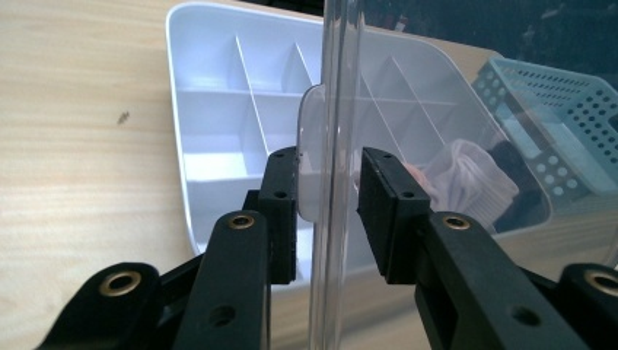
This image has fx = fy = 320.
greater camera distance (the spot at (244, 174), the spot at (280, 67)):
the spot at (280, 67)
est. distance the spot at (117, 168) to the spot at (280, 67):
18.7 cm
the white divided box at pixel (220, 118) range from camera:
27.5 cm
